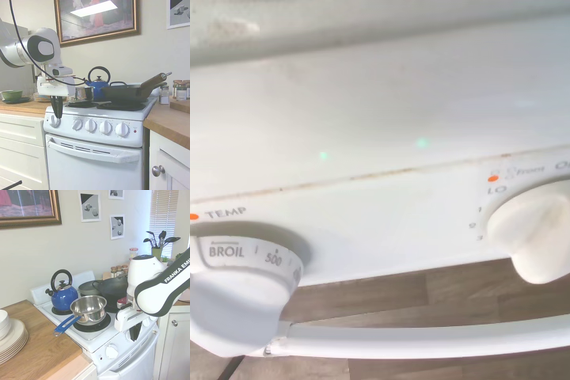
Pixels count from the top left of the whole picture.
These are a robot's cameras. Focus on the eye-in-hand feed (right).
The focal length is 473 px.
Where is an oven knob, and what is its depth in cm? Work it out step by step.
Position in the image: (216, 304)
Endpoints: (190, 339), (235, 237)
Apparent size = √((235 - 190)² + (339 - 237)²) = 111 px
Real size ≈ 3.7 cm
Distance = focal length × real size / apparent size = 473 × 3.7 / 111 = 15.8 cm
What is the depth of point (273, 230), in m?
0.176
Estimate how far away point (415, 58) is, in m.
0.136
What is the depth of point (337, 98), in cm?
13.6
